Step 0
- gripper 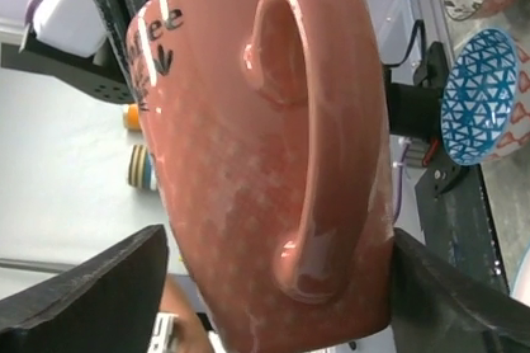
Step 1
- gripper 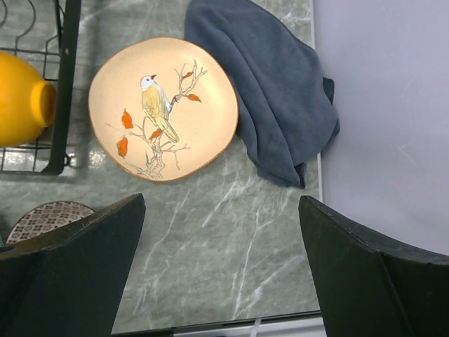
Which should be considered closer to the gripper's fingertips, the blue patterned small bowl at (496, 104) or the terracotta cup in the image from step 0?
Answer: The terracotta cup.
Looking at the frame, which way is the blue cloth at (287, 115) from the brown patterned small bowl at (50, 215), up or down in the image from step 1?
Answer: Up.
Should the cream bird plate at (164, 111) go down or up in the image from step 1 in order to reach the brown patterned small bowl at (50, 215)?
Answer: Down.
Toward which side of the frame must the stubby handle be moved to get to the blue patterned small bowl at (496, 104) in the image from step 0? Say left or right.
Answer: Right.
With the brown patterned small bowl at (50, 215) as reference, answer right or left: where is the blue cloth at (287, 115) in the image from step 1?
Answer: Right.
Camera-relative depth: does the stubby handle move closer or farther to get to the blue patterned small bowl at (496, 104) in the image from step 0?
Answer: Farther.
